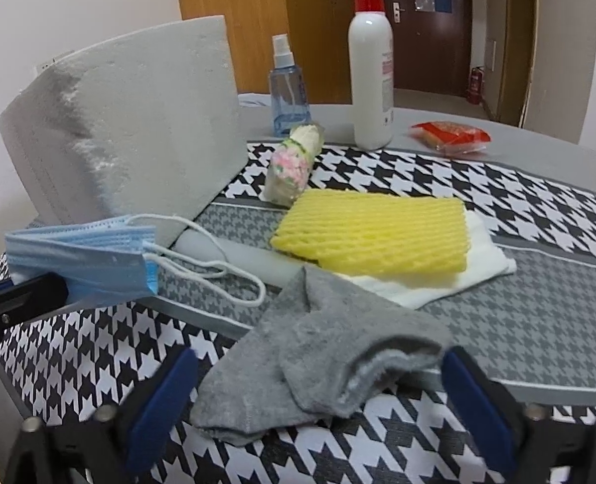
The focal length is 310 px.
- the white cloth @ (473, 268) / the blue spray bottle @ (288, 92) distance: 277 millimeters
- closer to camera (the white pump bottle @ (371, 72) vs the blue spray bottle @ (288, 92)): the white pump bottle
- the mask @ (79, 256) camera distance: 113 millimeters
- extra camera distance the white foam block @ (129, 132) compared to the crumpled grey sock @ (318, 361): 47 millimeters
